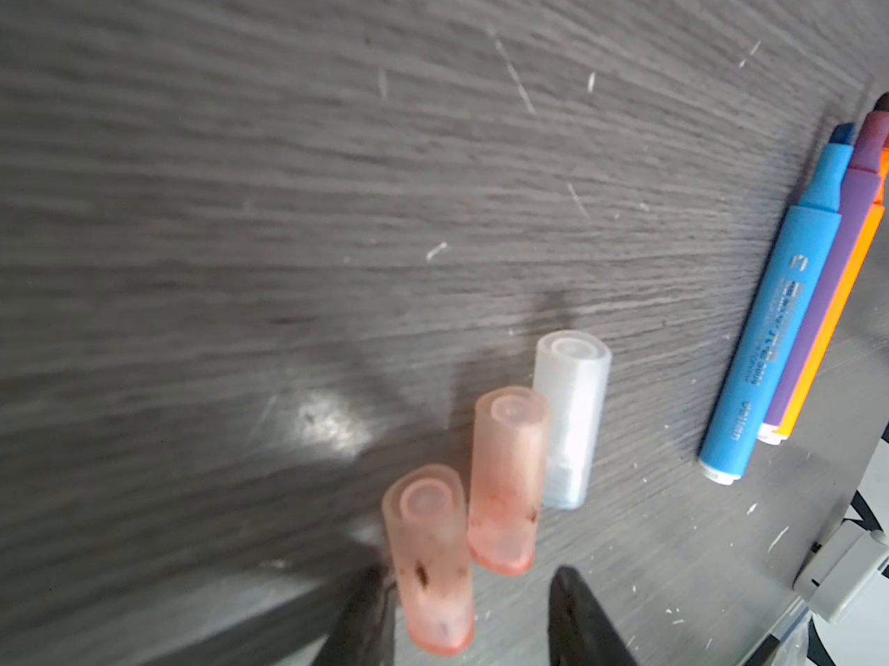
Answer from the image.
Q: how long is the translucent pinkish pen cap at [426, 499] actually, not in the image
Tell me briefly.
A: Around 3.6 cm, longest side.
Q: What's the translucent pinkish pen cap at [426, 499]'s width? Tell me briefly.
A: Looks like 1.5 cm.
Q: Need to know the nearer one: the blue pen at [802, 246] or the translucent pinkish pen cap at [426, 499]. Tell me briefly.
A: The translucent pinkish pen cap is the nearer one.
